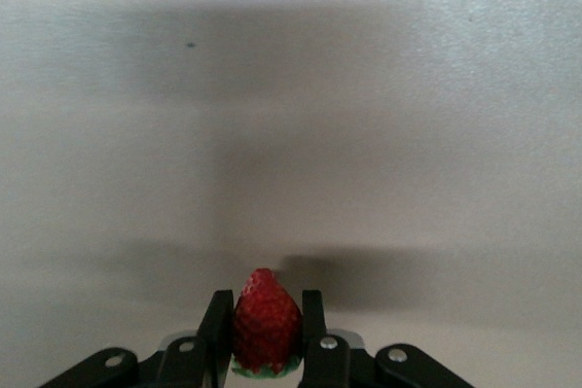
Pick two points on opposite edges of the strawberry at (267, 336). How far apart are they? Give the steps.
Real size ≈ 3.9 cm
Opposite edges: (267, 268), (267, 378)
Size in the image = 378 − 268 = 110 px
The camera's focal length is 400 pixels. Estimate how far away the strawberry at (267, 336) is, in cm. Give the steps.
Distance from the camera = focal length × real size ÷ size in the image = 400 × 3.9 ÷ 110 = 14.2 cm
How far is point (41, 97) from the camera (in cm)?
15.8
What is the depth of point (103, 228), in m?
0.17
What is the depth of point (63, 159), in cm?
16.4
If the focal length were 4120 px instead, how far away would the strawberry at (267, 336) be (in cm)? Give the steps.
Distance from the camera = focal length × real size ÷ size in the image = 4120 × 3.9 ÷ 110 = 146.1 cm
